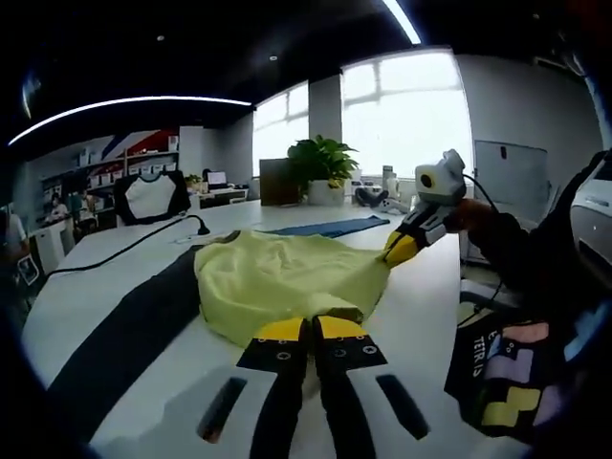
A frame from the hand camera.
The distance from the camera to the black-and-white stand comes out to 84 centimetres.
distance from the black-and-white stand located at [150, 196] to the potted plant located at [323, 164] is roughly 97 centimetres
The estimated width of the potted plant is 32 centimetres.
